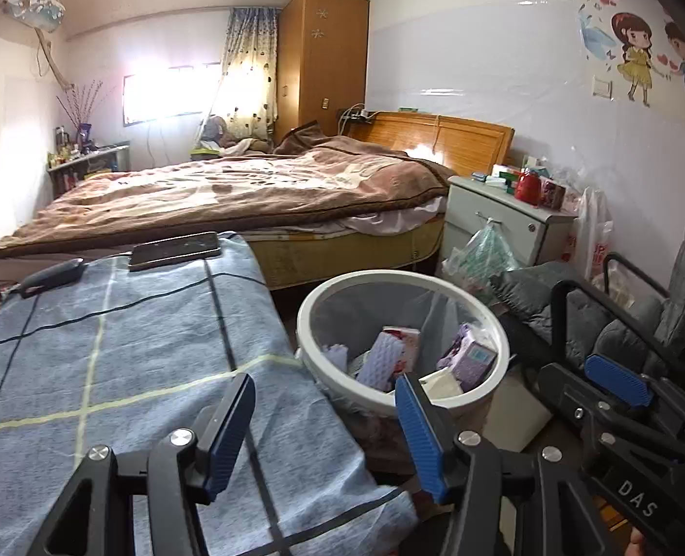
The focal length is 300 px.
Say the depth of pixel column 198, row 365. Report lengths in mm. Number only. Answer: 245
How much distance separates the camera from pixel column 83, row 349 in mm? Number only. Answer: 233
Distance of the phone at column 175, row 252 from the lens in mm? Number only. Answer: 427
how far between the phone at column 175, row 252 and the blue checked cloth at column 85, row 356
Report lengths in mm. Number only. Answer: 238
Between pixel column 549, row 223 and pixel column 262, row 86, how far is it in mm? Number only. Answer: 2671
